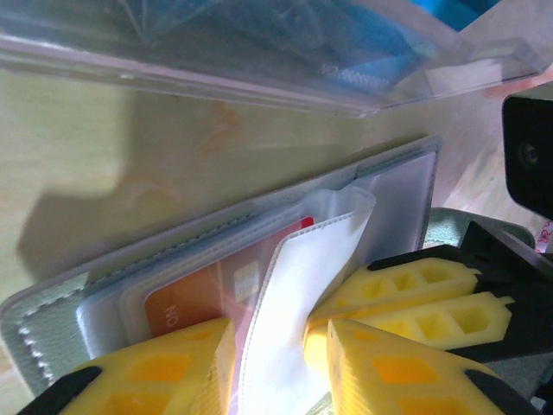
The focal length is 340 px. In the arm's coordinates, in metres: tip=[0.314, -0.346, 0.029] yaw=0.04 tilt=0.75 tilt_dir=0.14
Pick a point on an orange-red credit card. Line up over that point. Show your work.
Orange-red credit card: at (194, 303)
Where the gripper would land: (262, 299)
Offset right in the image ≈ -0.021 m
Offset up in the image ≈ 0.010 m
Image right, in the arm's axes = (cos(yaw), sin(yaw)) = (cos(0.04), sin(0.04)) = (0.999, 0.040)
Image up, in the arm's axes = (-sin(yaw), cos(yaw)) = (-0.040, 0.999)
Move = offset right × image right + offset up × image up = -0.021 × (0.999, 0.040) + 0.010 × (-0.040, 0.999) = (-0.021, 0.009) m
New position = tip + move = (0.314, -0.346) + (-0.021, 0.009) = (0.293, -0.337) m
Distance to move = √((-0.021)² + 0.009²) = 0.023 m
Lined up already (within 0.02 m)? 0.023 ≥ 0.02, so no
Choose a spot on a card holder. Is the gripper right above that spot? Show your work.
Card holder: at (39, 333)
Where the gripper would land: (262, 299)
Offset right in the image ≈ -0.052 m
Offset up in the image ≈ 0.017 m, ignoring height (the point only appears below the landing spot because of the viewpoint)
Image right, in the arm's axes = (cos(yaw), sin(yaw)) = (cos(0.04), sin(0.04)) = (0.999, 0.040)
Image up, in the arm's axes = (-sin(yaw), cos(yaw)) = (-0.040, 0.999)
Move = offset right × image right + offset up × image up = -0.052 × (0.999, 0.040) + 0.017 × (-0.040, 0.999) = (-0.053, 0.015) m
New position = tip + move = (0.314, -0.346) + (-0.053, 0.015) = (0.261, -0.331) m
Distance to move = √((-0.053)² + 0.015²) = 0.055 m
Lined up (within 0.02 m)? 0.055 ≥ 0.02, so no
